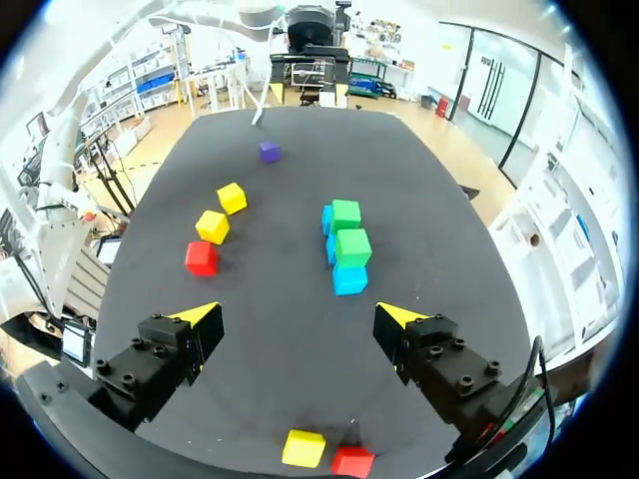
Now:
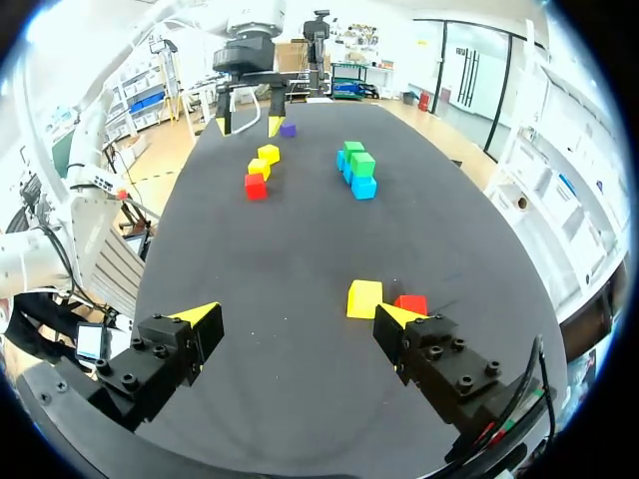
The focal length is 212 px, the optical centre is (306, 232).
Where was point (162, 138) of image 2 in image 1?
[167, 120]
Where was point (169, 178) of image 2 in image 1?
hidden
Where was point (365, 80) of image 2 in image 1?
[384, 78]
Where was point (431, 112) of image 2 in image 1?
[449, 119]
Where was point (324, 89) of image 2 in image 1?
[339, 84]
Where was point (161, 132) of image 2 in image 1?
[167, 114]
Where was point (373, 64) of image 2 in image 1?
[394, 63]
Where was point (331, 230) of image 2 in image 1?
[289, 345]
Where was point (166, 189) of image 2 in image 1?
hidden
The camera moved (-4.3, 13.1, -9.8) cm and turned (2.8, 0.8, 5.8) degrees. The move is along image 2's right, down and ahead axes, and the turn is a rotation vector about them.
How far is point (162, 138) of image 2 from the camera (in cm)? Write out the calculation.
In image 1: (167, 120)
Lens distortion: too large to triangulate
Depth by eye ≈ 253.9 cm
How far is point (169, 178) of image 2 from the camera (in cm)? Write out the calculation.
In image 1: hidden, so can't triangulate
Depth by eye ≈ 172.9 cm
